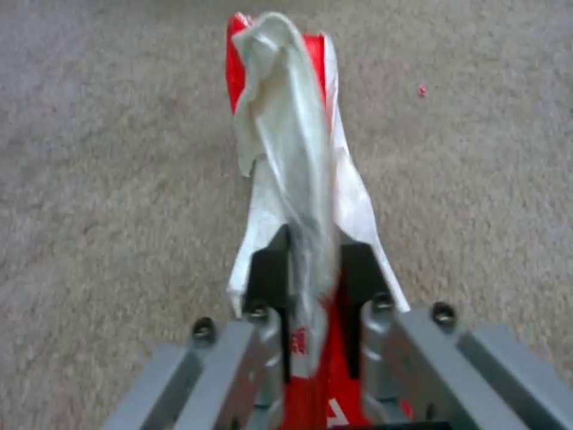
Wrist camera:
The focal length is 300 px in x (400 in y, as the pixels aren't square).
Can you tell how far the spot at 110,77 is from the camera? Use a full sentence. The distance from the camera to the spot at 110,77 is 0.185 metres.
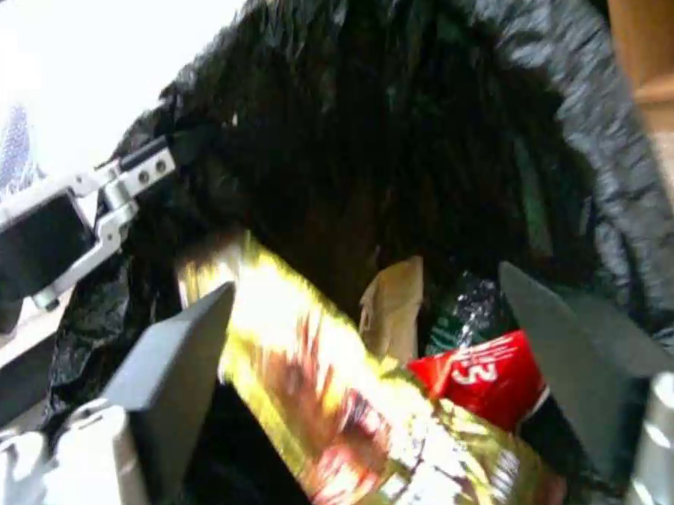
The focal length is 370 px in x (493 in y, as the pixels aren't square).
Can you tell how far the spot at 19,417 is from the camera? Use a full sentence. The distance from the camera to the spot at 19,417 is 0.637 metres.
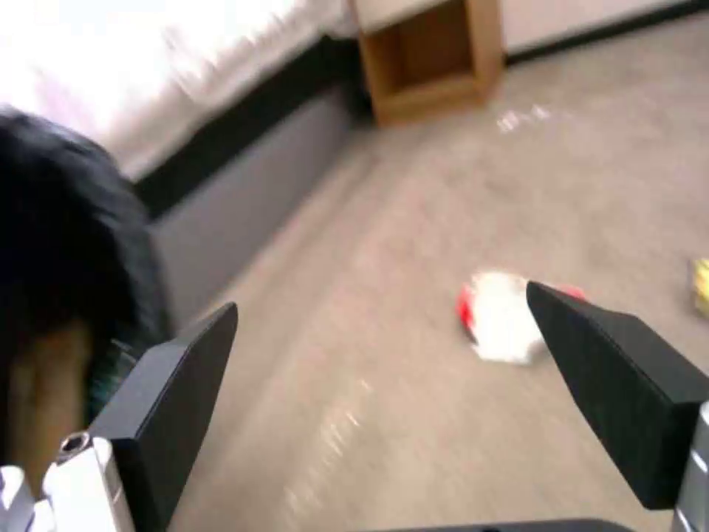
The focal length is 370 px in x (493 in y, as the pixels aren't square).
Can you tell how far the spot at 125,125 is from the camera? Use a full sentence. The distance from the camera to the spot at 125,125 is 0.679 metres.
